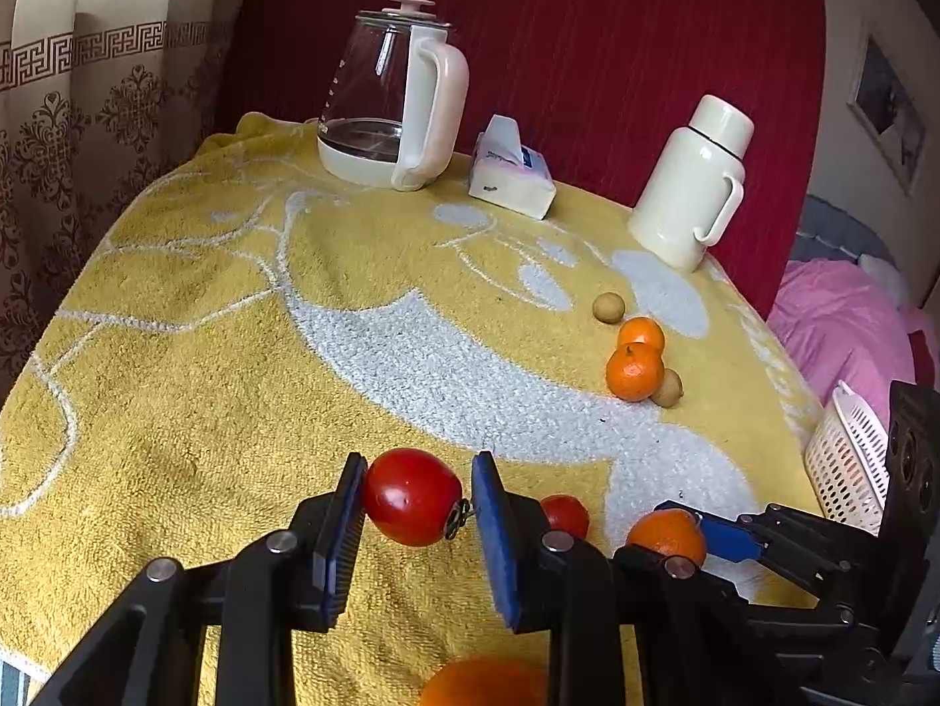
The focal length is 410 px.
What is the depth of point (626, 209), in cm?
54.7
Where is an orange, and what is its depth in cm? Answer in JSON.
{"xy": [635, 366], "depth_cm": 23.4}
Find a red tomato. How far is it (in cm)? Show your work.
Pixel: (410, 492)
Opposite edges: (366, 475), (449, 514)
Size in the image = √((449 - 366)² + (514 - 475)²) = 92 px
Real size ≈ 2.5 cm
Distance = focal length × real size / size in the image = 410 × 2.5 / 92 = 11.1 cm
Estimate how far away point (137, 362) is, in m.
0.18
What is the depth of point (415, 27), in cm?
28.3
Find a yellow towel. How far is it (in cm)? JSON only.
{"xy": [270, 318], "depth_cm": 22.5}
